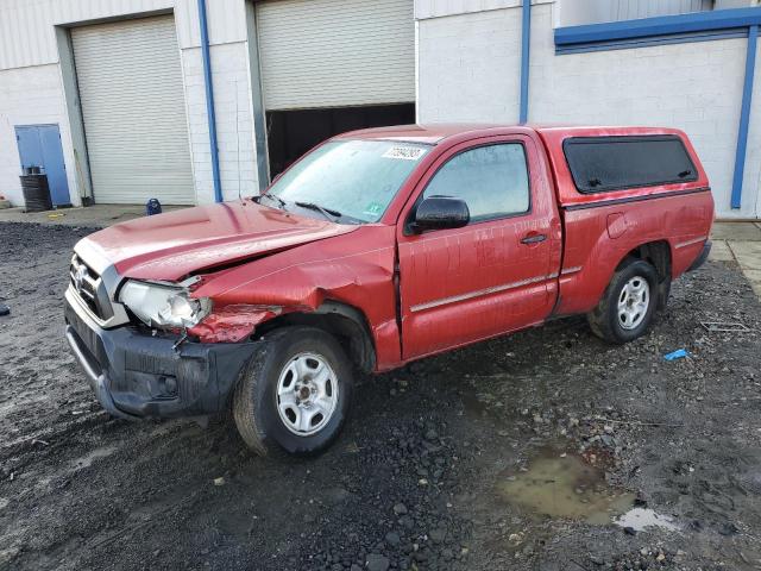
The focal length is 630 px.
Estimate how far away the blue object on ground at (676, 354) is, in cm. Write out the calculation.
Endpoints: (664, 357), (687, 352)
True size: about 20.0 cm
Apparent size = sqrt((687 - 664)^2 + (357 - 352)^2) = 24 px
Depth = focal length * true size / apparent size = 630 * 20.0 / 24 = 525.0 cm
